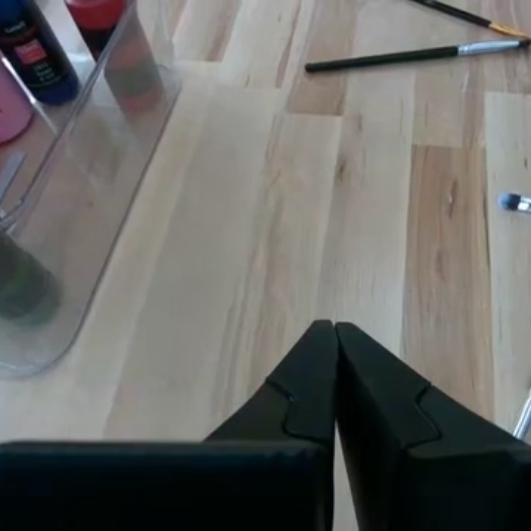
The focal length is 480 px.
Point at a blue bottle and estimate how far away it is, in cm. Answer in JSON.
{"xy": [14, 22], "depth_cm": 27.2}
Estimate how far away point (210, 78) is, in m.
0.330
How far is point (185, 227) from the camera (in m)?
0.274
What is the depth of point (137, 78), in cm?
30.0
